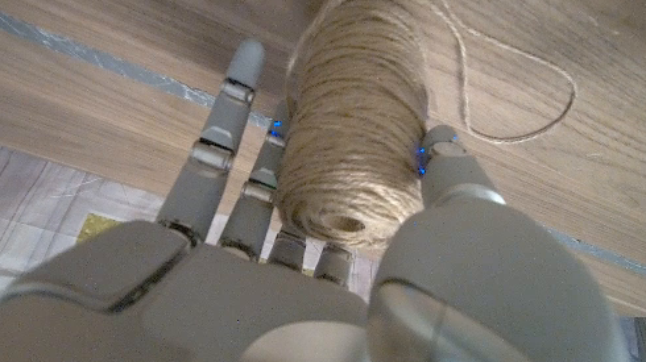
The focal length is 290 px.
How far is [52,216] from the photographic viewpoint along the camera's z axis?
37.4 centimetres

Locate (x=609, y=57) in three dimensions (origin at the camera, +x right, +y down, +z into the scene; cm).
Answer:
(14.7, -5.8, 16.1)

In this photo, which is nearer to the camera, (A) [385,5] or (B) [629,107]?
(A) [385,5]

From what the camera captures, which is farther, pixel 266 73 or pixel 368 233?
pixel 266 73

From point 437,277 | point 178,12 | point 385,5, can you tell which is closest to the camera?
point 437,277

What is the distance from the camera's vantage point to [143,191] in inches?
16.90

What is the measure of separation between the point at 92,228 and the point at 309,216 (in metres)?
0.42

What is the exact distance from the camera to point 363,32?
12.8cm

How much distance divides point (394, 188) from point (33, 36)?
0.27 m

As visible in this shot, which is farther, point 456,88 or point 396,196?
point 456,88

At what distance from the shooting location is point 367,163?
0.10 m

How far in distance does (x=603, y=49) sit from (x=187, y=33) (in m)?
0.23

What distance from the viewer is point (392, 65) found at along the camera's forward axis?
122 millimetres

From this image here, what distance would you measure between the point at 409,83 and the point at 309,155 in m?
0.05

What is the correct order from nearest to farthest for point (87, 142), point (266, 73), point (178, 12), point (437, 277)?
point (437, 277) < point (178, 12) < point (266, 73) < point (87, 142)

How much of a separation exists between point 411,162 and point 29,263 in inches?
18.87

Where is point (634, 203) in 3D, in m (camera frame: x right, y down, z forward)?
(0.266, 0.018, 0.264)

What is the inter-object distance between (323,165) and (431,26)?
104 millimetres

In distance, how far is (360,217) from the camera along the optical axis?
11.0 cm

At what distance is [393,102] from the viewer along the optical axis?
0.379 feet

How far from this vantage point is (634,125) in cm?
19.5

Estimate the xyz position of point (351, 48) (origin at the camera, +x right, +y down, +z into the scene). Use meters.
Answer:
(0.011, -0.051, 0.125)

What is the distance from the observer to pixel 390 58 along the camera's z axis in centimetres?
12.3
